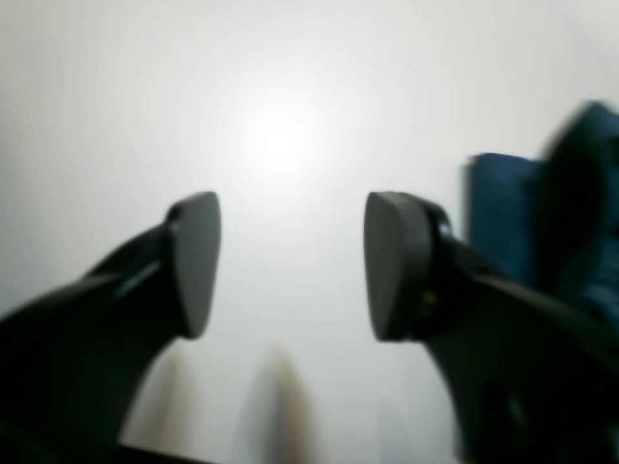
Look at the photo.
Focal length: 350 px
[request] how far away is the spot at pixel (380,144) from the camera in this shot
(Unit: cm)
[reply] About 23.6 cm
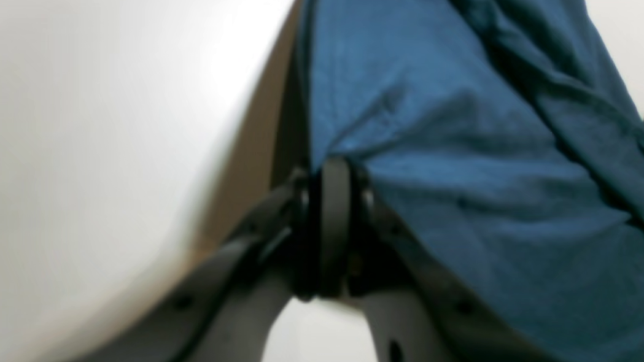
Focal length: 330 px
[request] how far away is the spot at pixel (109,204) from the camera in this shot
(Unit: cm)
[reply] About 13.7 cm
